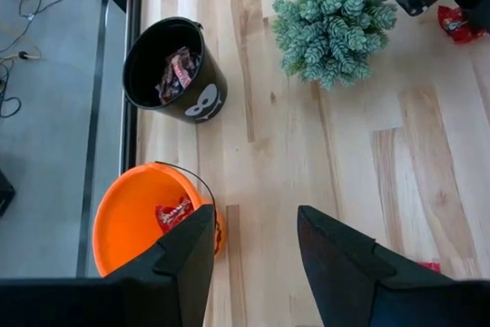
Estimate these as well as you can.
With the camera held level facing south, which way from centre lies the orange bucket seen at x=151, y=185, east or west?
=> East
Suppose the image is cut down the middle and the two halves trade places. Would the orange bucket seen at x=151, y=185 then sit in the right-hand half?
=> Yes
